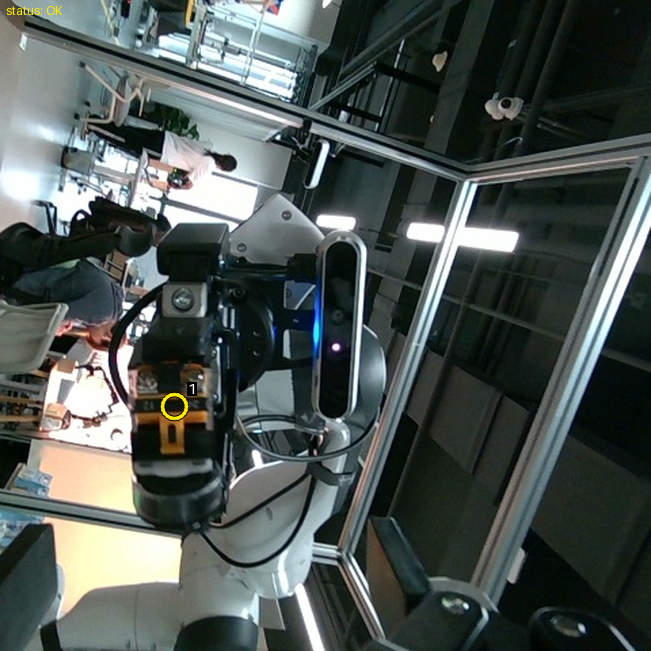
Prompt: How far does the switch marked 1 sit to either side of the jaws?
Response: 3.5 centimeters to the left

